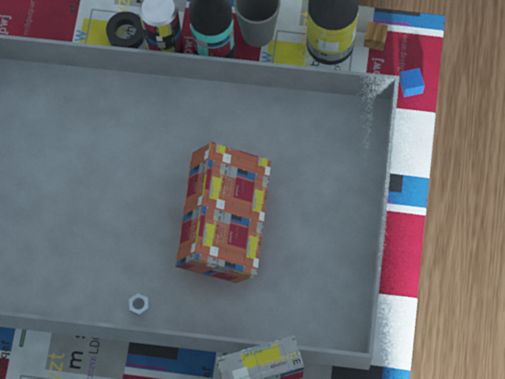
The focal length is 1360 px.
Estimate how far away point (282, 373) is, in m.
1.662
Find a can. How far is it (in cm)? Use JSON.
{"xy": [161, 25], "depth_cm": 185.3}
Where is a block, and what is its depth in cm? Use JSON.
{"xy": [411, 82], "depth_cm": 193.1}
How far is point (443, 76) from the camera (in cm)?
265.2
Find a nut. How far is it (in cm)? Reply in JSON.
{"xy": [136, 298], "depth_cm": 184.8}
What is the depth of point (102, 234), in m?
1.890
